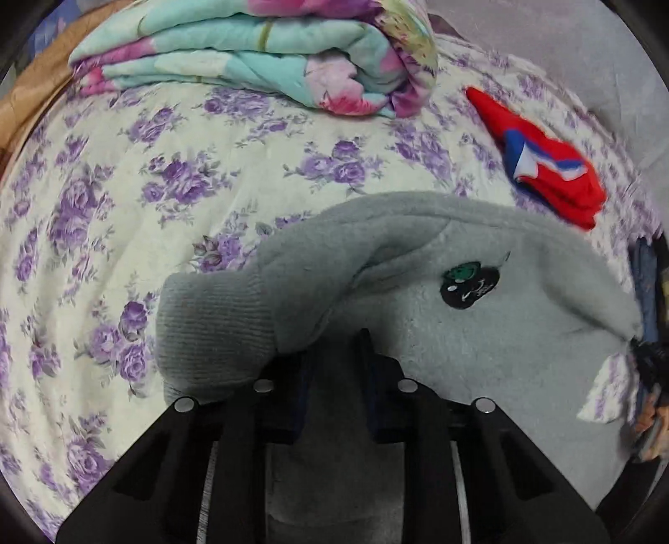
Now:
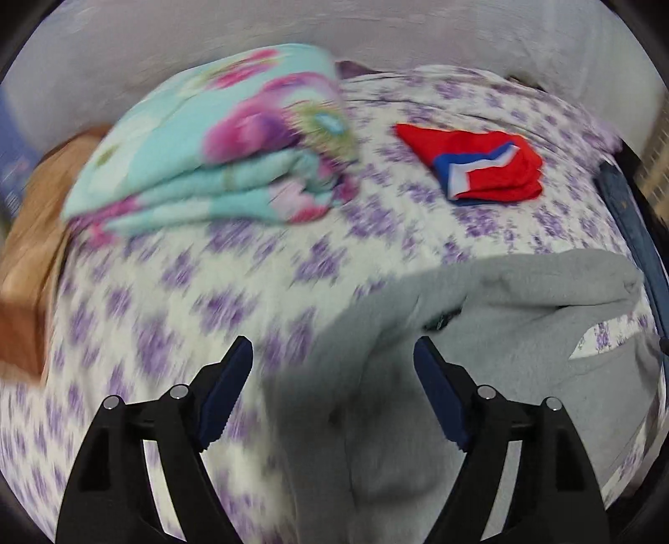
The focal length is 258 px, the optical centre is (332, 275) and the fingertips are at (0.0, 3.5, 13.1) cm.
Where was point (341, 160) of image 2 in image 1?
[416, 60]
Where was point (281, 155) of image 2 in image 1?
[343, 24]
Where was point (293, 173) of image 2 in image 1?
[349, 52]
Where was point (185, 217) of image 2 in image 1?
[192, 72]
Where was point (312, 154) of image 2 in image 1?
[383, 38]
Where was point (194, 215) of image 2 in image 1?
[203, 70]
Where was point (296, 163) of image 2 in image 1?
[358, 40]
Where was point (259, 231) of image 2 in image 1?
[274, 106]
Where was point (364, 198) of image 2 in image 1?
[421, 125]
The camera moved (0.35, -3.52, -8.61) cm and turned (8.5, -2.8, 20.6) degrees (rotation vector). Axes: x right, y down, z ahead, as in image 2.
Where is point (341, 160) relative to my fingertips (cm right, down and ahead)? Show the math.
Same point in image 1: (416, 60)
Lens distortion: too large to triangulate
Depth: about 23.8 cm
Right of the camera: about 0.9 cm
Down from the camera: about -11.4 cm
From the fingertips = (right, down, depth) - fingertips = (0.9, -11.4, 23.8) - (0.0, 3.5, 13.1) = (0.9, -14.9, 10.7) cm
Is that point where the fingertips would close? no
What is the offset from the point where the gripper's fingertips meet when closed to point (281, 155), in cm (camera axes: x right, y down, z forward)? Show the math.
Same point in image 1: (343, 24)
Lens distortion: too large to triangulate
Depth: about 22.8 cm
Right of the camera: about -5.0 cm
Down from the camera: about -11.7 cm
From the fingertips = (right, down, depth) - fingertips = (-5.0, -11.7, 22.8) - (0.0, 3.5, 13.1) = (-5.0, -15.2, 9.7) cm
Is that point where the fingertips would close? no
